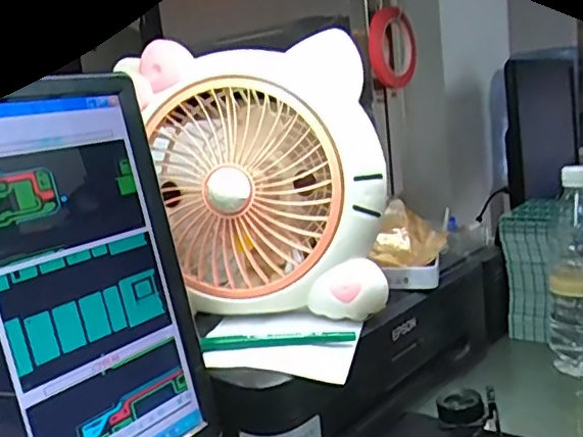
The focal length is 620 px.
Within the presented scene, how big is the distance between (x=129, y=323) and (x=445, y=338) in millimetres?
394

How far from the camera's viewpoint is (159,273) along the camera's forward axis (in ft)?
1.525

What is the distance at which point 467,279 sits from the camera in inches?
27.82

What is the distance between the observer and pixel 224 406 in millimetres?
483

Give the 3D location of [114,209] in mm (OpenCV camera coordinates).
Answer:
(-126, -6, 442)

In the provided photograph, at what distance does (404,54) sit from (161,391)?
25.73 inches

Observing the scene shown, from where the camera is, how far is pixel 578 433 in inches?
26.57

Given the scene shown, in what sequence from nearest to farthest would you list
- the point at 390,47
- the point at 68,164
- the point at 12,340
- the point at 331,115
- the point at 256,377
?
1. the point at 12,340
2. the point at 68,164
3. the point at 256,377
4. the point at 331,115
5. the point at 390,47

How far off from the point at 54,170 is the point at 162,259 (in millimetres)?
106

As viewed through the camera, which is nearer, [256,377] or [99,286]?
[99,286]

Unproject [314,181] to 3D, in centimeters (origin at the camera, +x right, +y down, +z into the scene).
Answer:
(2.1, -3.3, 54.9)

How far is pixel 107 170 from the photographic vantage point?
44.2 centimetres

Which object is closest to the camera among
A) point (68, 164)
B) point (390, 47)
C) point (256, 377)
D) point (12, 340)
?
point (12, 340)

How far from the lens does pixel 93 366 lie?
0.415 metres

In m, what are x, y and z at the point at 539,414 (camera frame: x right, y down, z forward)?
(0.289, 0.228, 0.721)

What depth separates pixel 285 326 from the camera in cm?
57.3

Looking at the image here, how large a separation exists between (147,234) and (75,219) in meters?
0.061

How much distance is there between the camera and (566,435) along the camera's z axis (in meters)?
0.691

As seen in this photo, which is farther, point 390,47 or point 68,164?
point 390,47

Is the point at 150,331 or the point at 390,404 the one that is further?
the point at 390,404

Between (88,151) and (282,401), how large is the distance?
23.3cm

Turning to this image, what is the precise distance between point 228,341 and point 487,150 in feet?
5.343
